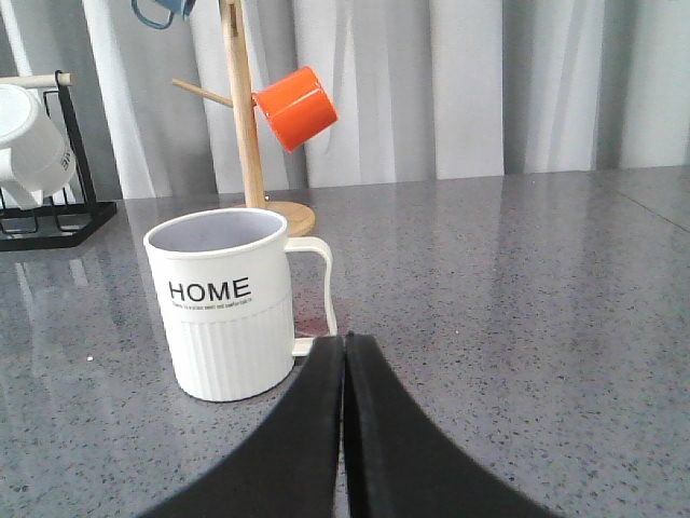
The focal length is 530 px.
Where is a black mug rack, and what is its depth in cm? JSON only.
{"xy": [54, 226], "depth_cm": 64.2}
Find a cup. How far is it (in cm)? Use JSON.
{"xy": [219, 261], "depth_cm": 28.4}
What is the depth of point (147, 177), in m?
0.782
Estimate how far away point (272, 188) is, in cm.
80.3
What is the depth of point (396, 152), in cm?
76.0
